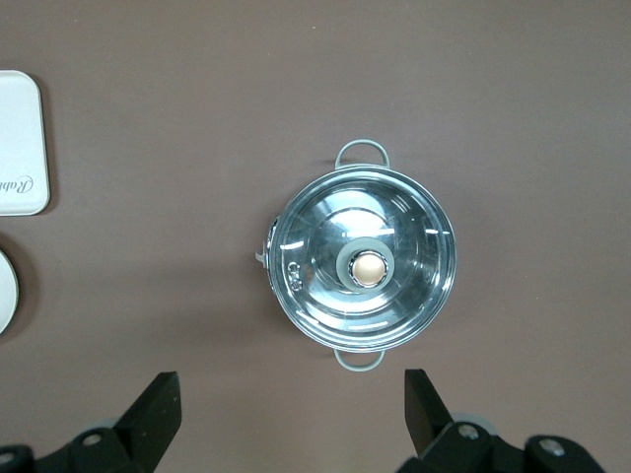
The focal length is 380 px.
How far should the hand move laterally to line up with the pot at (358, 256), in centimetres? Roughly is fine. right by 6
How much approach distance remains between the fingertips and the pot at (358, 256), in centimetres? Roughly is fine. 29
